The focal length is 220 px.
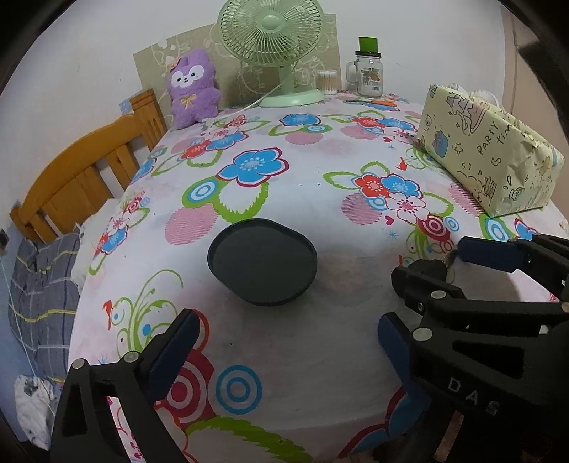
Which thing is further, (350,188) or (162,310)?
(350,188)

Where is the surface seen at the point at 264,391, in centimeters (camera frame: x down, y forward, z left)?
(7.4, 9.6, 1.2)

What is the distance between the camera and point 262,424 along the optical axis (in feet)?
0.28

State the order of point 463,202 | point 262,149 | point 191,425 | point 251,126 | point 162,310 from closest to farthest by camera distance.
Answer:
point 191,425 < point 162,310 < point 463,202 < point 262,149 < point 251,126

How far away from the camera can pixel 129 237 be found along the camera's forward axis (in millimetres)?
194

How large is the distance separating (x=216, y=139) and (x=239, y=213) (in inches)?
9.00

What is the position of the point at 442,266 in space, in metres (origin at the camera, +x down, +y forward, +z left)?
(0.012, 0.122, -0.107)

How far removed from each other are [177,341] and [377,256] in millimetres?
130

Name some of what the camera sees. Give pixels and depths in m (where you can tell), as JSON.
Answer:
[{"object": "flowered tablecloth", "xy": [320, 356], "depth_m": 0.106}, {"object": "key", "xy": [432, 265], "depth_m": 0.123}, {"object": "glass jar", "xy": [370, 75]}, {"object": "wooden headboard", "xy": [82, 178]}, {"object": "purple plush toy", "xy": [193, 89], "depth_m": 0.389}, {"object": "dark grey rounded tray", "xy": [263, 264], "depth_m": 0.129}]

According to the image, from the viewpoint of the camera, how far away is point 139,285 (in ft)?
0.49

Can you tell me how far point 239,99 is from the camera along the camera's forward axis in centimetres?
52.0

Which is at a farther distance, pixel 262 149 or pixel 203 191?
pixel 262 149

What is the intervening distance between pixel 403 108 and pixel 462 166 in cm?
33.8

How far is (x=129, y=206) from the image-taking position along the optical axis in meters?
0.24

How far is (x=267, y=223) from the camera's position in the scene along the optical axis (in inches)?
5.76

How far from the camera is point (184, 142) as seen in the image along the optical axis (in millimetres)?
364

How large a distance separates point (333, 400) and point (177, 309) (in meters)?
0.11

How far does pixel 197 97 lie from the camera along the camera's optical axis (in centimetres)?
40.3
